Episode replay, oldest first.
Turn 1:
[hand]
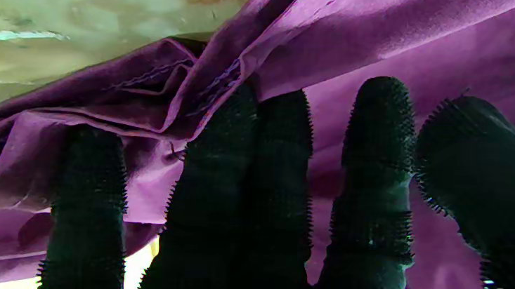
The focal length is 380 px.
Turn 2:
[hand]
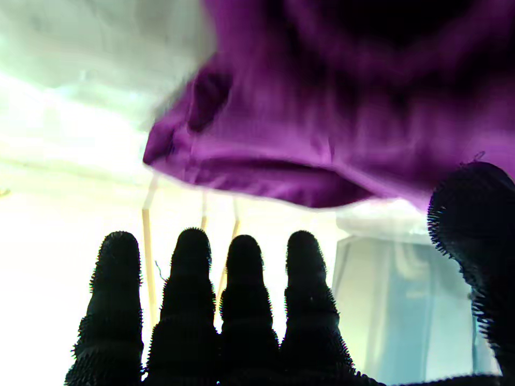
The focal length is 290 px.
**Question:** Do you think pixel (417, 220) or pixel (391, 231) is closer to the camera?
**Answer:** Pixel (417, 220)

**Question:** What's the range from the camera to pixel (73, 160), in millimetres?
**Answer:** 213 millimetres

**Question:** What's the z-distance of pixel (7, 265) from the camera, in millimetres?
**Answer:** 346 millimetres

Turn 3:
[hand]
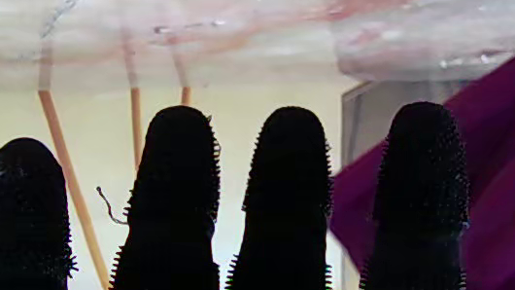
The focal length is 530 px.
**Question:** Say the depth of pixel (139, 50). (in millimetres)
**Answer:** 389 millimetres

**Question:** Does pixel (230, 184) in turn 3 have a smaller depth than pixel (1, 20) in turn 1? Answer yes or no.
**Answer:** No

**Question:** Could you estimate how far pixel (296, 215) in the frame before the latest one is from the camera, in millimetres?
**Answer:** 470 millimetres

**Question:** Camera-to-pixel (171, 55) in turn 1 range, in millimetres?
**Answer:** 87 millimetres

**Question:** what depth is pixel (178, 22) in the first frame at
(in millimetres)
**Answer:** 85 millimetres

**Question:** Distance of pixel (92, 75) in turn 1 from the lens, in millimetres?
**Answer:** 88 millimetres

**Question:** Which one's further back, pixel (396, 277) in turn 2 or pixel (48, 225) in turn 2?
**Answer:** Pixel (396, 277) in turn 2

